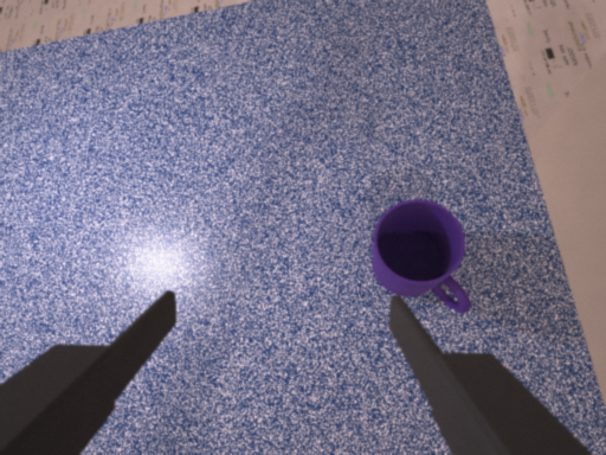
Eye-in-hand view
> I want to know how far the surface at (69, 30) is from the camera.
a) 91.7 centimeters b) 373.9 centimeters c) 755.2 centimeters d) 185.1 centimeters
d
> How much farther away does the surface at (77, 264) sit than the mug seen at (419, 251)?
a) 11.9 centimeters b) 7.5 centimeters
b
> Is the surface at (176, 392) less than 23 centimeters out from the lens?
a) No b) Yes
a
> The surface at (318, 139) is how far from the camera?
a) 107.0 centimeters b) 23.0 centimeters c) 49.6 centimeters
c
